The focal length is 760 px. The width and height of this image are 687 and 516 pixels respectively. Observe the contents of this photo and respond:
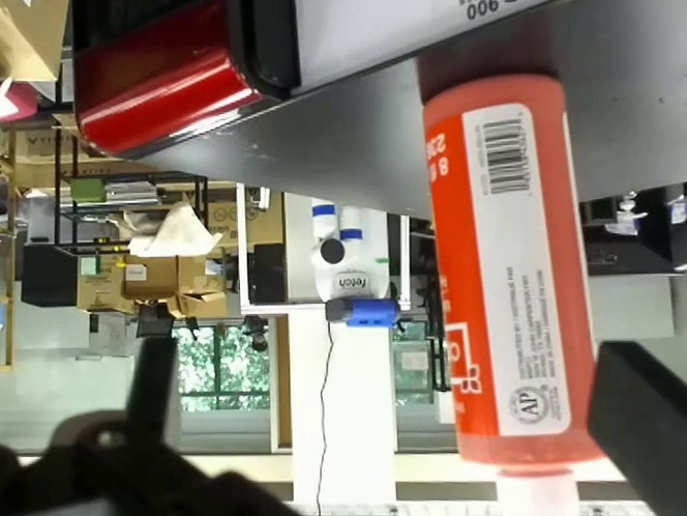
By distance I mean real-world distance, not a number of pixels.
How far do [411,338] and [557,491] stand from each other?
435.9 cm

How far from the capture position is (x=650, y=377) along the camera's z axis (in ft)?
0.481

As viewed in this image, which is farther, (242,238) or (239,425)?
(239,425)

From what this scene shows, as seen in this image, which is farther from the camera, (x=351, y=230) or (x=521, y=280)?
(x=351, y=230)

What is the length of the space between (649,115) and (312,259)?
297.9cm

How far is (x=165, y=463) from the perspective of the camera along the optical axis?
0.349ft

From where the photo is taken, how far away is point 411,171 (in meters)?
0.394

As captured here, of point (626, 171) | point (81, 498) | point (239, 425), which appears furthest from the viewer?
point (239, 425)

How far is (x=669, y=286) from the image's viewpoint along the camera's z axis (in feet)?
15.070

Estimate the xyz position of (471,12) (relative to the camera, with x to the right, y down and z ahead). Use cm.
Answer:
(3.8, -7.5, 24.3)

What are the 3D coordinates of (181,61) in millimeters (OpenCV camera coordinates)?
(-60, -72, 276)

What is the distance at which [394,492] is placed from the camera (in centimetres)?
389.3

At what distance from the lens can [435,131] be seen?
284 mm

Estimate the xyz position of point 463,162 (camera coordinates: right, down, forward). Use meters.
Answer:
(0.041, -0.033, 0.273)

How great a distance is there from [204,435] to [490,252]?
456.4cm

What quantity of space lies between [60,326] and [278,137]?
494.3cm

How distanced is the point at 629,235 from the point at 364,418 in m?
2.110

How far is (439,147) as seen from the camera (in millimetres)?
281

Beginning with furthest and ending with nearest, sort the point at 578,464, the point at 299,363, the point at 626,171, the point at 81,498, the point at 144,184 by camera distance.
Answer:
the point at 299,363 → the point at 144,184 → the point at 626,171 → the point at 578,464 → the point at 81,498

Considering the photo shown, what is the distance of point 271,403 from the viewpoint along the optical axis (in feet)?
14.940

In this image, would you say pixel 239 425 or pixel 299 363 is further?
pixel 239 425

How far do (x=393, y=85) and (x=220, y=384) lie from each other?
4.506 metres

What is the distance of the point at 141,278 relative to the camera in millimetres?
3687
